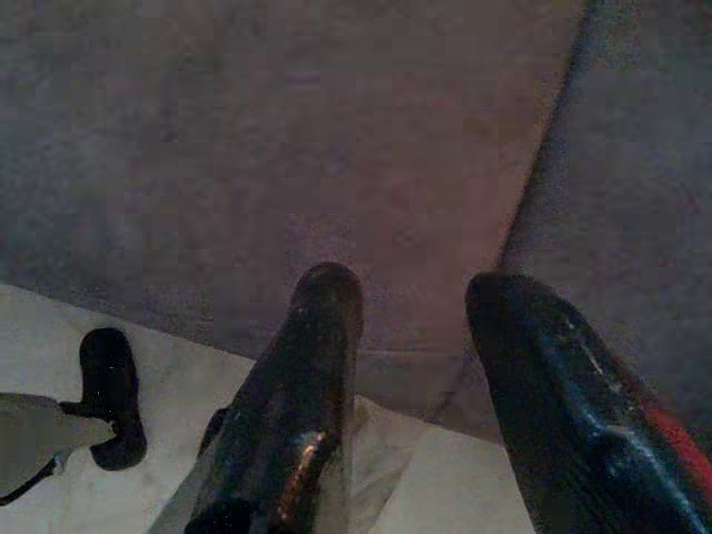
* **straight-line distance the spot at pixel [498, 178] to the spot at pixel [664, 53] (millimeters):** 94
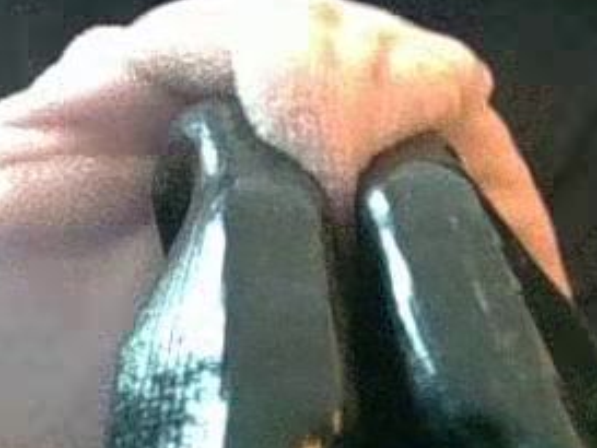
* **straight-line distance the spot at pixel [169, 40] to the spot at pixel [399, 357] (millimeters):** 52
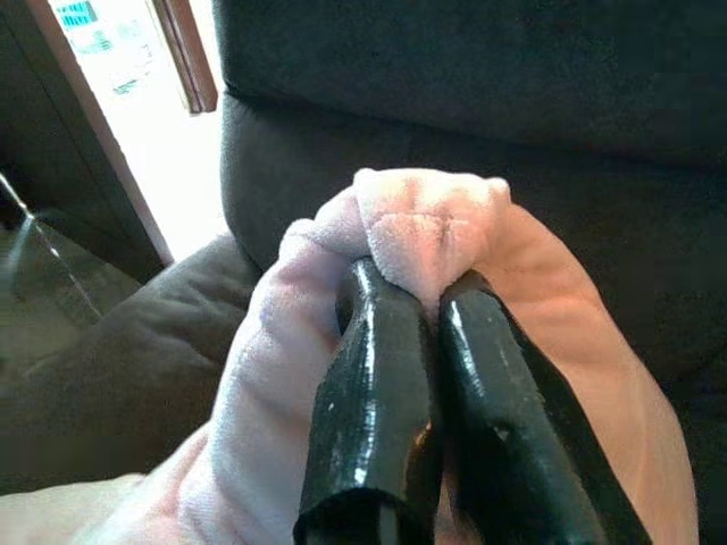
* **straight-line distance the spot at pixel [663, 49] to the spot at pixel [243, 153] (millimeters):** 409
